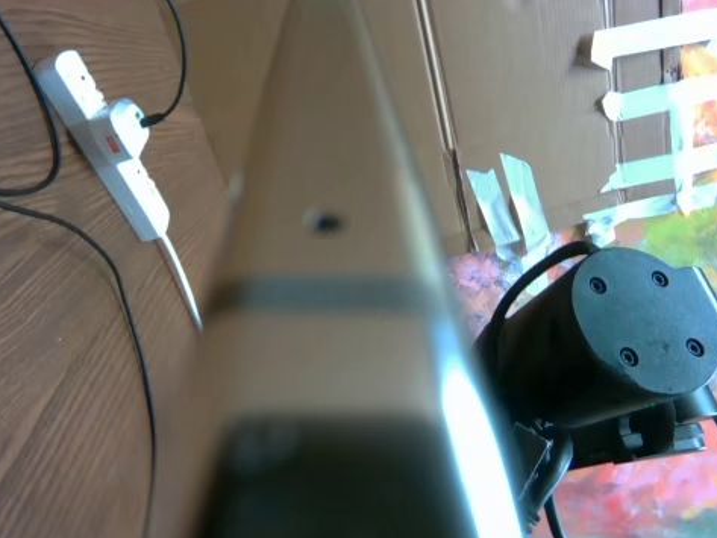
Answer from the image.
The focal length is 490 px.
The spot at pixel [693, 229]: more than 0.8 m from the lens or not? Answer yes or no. Yes.
